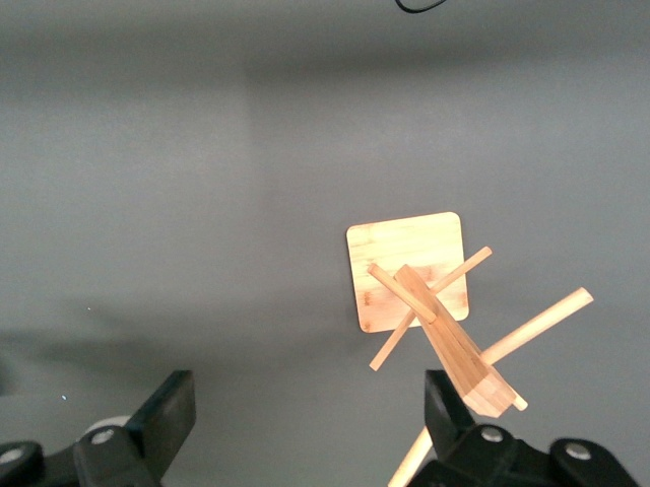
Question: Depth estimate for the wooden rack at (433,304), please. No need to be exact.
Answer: 15 in from the camera.

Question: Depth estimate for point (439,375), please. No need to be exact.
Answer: 6 in from the camera.

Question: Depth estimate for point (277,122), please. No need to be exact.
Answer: 22 in from the camera.

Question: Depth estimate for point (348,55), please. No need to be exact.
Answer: 21 in from the camera.

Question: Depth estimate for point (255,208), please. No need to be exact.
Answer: 23 in from the camera.

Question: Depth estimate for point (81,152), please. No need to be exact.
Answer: 22 in from the camera.

